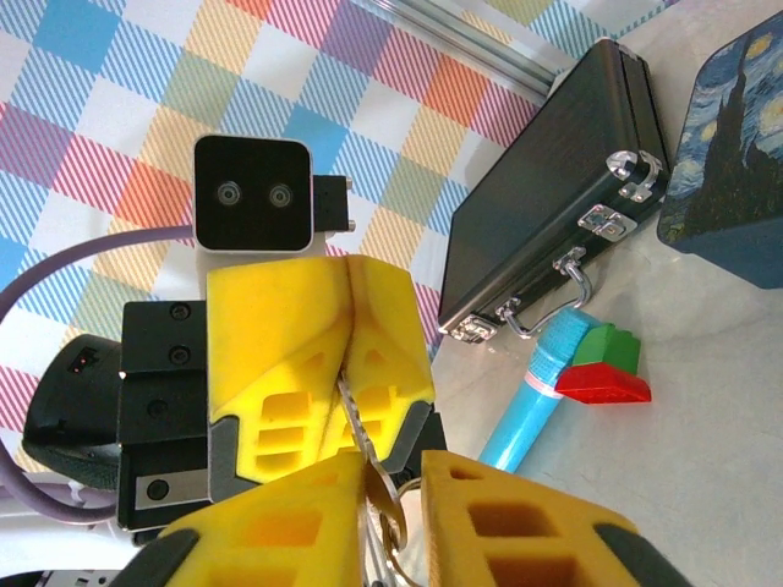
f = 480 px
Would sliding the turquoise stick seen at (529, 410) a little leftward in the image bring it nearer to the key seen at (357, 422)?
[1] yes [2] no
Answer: 1
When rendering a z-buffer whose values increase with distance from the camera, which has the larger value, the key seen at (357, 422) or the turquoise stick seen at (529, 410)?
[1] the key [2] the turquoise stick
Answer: 2
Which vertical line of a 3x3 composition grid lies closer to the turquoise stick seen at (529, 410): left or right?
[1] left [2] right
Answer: 2
